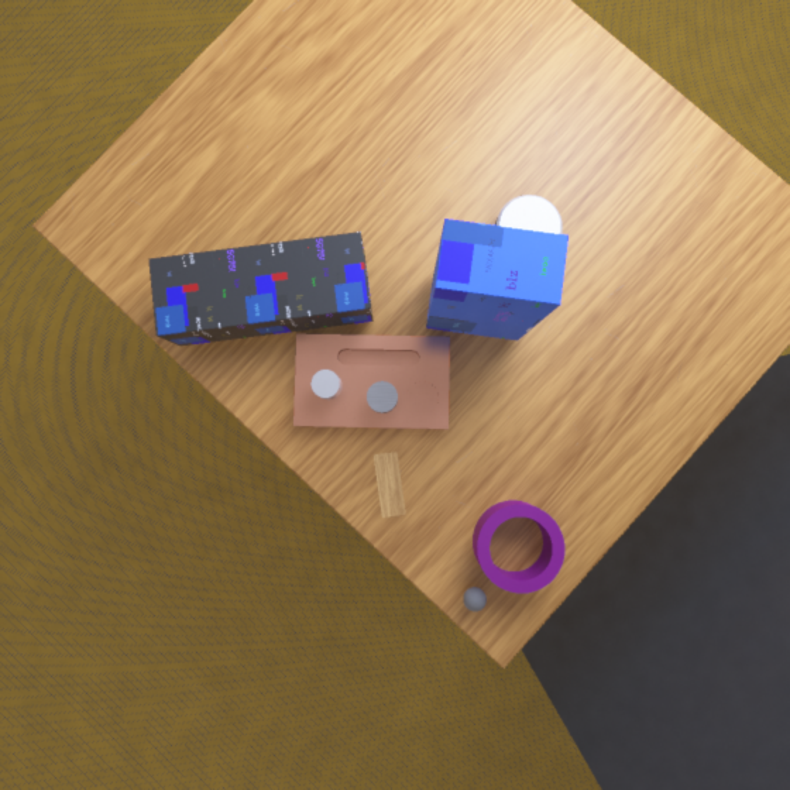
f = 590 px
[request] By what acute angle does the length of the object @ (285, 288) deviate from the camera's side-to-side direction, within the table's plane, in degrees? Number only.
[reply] 7
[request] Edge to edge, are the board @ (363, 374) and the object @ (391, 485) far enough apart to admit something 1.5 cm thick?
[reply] Yes
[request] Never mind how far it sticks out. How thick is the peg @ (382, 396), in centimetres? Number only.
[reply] 3.9
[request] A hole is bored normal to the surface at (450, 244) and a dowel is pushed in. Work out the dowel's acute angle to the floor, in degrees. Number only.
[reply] 90
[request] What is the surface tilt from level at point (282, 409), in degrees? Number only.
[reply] 0
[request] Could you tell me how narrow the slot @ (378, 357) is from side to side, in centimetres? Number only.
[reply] 2.1
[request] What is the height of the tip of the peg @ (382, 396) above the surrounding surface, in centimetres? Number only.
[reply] 3.3
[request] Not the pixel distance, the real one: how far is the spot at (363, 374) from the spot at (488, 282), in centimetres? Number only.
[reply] 24.3
